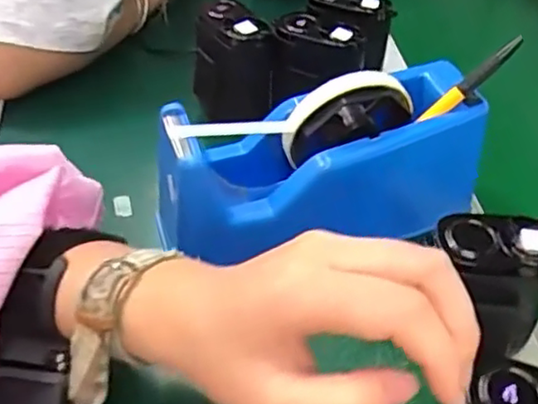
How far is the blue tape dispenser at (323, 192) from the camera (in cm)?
39.0
